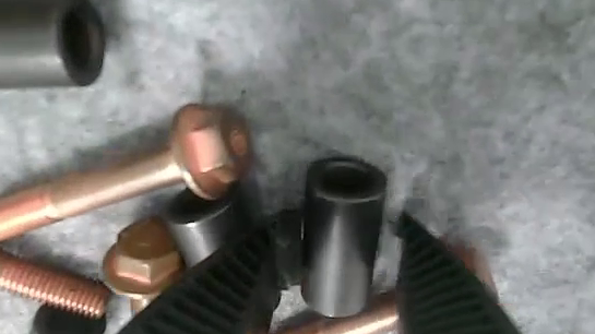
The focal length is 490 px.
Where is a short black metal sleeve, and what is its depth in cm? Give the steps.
Location: (345, 189)
Edges: (332, 317), (348, 157)
Apparent span = √((348 - 332)² + (317 - 157)²) = 161 px
True span ≈ 3.7 cm
Depth = focal length · true span / apparent span = 490 · 3.7 / 161 = 11.3 cm
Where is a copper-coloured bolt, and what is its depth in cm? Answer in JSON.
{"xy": [55, 287], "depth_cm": 12.8}
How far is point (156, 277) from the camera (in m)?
0.114
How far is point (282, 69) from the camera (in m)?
0.106
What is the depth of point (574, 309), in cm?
14.0
